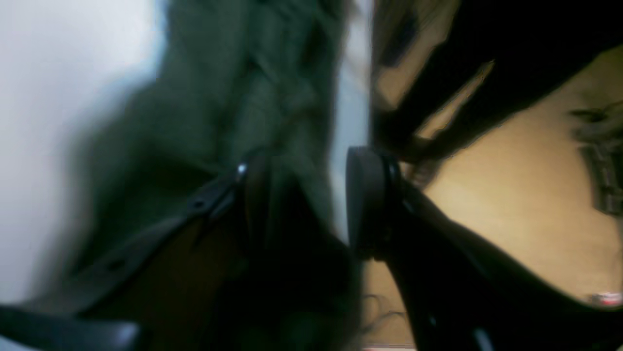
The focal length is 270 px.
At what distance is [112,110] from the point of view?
210 millimetres

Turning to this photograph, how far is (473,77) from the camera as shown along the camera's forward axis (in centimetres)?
79.9

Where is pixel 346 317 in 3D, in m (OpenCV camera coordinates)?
(0.022, 0.100, 0.191)

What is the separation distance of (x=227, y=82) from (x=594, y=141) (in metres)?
1.966

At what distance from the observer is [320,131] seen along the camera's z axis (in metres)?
0.223

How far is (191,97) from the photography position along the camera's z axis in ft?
0.681

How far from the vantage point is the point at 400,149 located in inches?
45.73

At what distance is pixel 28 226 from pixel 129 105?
0.355 feet

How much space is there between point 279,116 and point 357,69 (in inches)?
4.36

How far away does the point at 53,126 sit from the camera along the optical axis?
198 millimetres

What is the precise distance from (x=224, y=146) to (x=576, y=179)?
68.30 inches

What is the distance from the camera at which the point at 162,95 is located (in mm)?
208

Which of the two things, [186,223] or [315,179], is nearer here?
[186,223]

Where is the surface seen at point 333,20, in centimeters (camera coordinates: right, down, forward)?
(1.6, -15.6, 26.1)

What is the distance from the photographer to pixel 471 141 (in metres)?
0.942

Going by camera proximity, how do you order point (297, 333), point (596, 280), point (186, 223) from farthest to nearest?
point (596, 280) → point (297, 333) → point (186, 223)

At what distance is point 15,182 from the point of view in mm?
184

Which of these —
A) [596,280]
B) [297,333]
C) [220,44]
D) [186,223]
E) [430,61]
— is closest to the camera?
[186,223]

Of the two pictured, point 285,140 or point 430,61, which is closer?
point 285,140

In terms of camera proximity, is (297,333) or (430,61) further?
(430,61)

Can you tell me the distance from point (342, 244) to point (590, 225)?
163.4 cm

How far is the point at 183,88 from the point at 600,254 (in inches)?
68.69

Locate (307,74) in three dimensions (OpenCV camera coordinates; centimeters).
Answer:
(-0.8, -9.1, 23.3)
